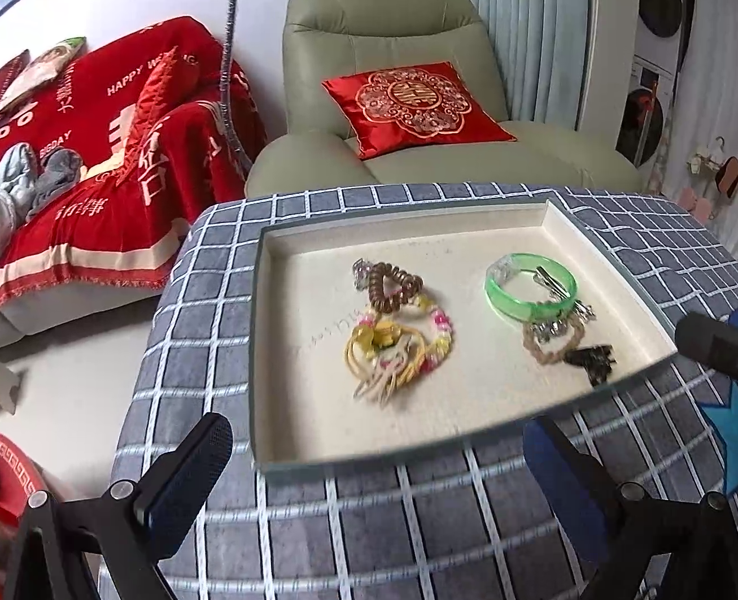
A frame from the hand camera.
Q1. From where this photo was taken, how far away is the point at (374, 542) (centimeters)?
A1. It's roughly 14.3 centimetres from the lens.

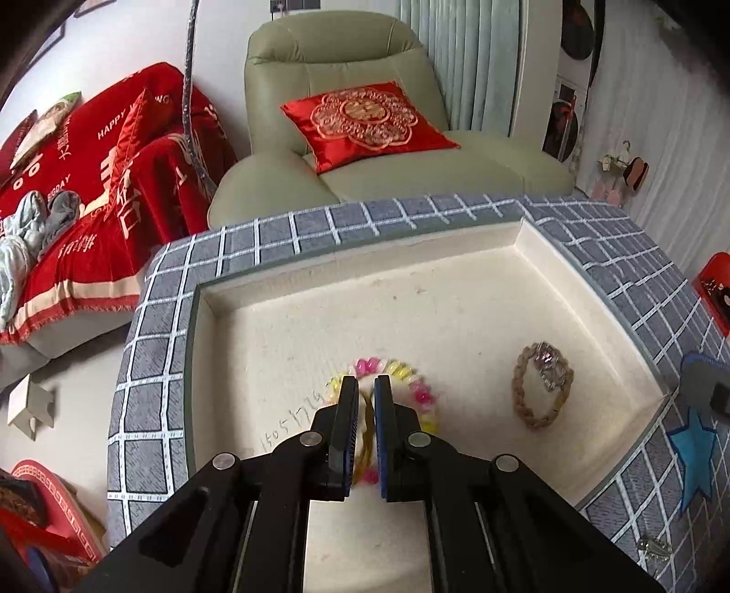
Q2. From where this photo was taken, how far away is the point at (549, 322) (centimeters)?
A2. It's roughly 19.0 centimetres from the lens.

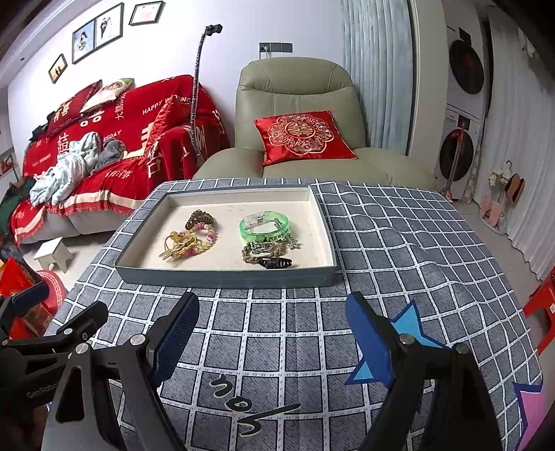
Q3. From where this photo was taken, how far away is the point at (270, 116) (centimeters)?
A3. It's roughly 110.9 centimetres from the lens.

